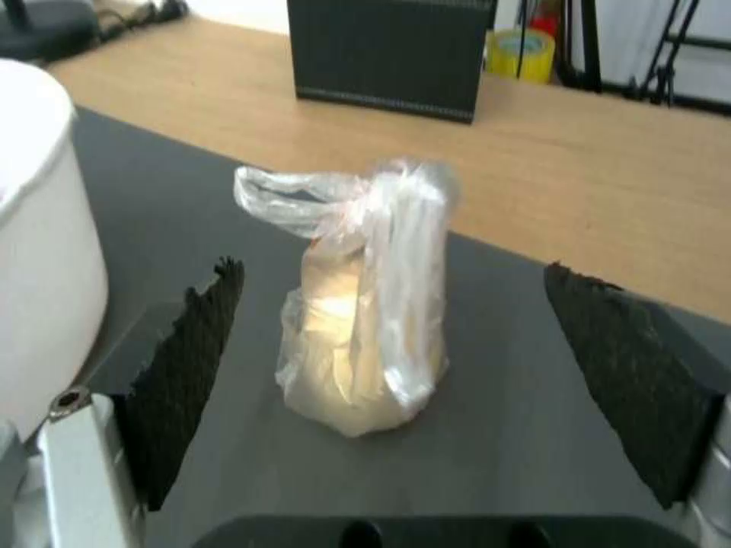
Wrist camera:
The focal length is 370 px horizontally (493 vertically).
the white bowl located at (43, 251) vs the black tissue box located at (388, 56), which is further away The black tissue box is further.
I'd like the distance from the camera to the dark grey mat located at (534, 426). No need to be exact. Around 18cm.
how much further is point (694, 296) than point (585, 460) from the cam
No need to be exact. Something like 6cm.
Guess how far point (333, 230) is from the lens. No need to be exact. Somewhere near 14cm.
Judge whether point (658, 61) lies more than 100cm away from the camera. Write 1 for yes and 0 for no. 1
Quick check: how far is point (658, 61) from the black tissue box located at (388, 56)? No need to be exact. Roughly 212cm in a straight line.
Estimate the distance between the camera and point (67, 160). No need to be exact. The camera is 18cm from point (67, 160).
